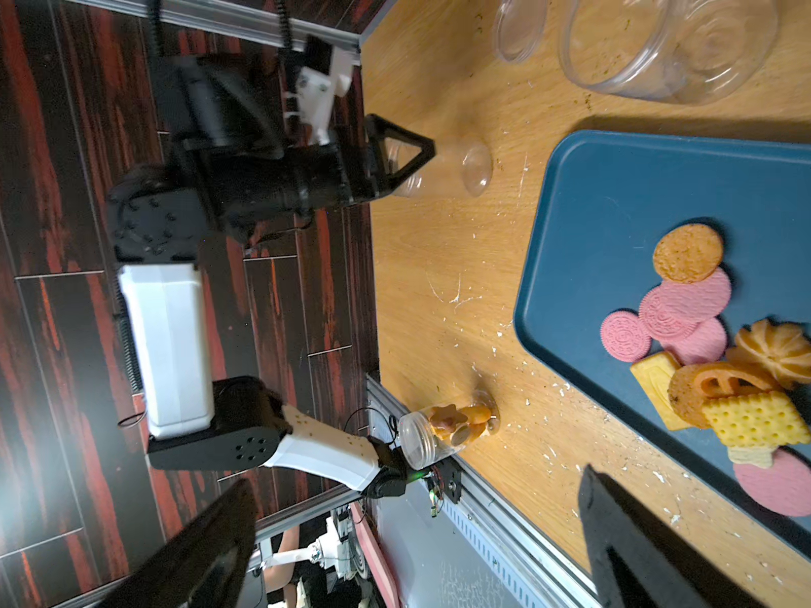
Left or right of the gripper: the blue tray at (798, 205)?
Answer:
right
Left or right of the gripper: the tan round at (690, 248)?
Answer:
right
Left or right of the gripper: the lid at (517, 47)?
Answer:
right
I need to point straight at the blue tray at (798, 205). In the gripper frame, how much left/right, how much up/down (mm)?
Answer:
right: 230, up: 45
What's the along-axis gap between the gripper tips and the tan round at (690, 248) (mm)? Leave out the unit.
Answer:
179
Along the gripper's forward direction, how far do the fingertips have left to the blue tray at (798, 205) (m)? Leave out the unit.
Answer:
0.146
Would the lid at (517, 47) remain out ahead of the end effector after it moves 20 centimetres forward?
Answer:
yep
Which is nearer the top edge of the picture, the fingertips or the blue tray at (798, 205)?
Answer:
the blue tray at (798, 205)
